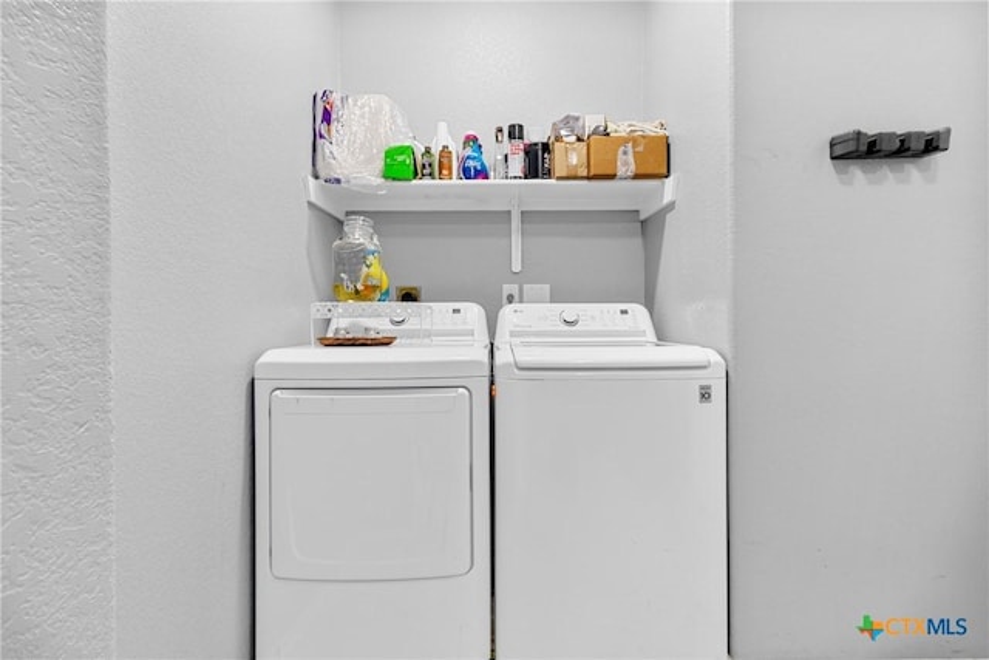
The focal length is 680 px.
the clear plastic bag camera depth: 2.33 meters
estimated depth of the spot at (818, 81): 1.82 meters
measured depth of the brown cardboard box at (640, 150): 2.25 meters
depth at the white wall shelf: 2.48 meters
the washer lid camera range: 1.86 meters
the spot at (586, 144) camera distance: 2.28 meters
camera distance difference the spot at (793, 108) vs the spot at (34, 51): 0.88 meters
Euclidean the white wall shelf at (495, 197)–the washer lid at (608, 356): 0.89 meters
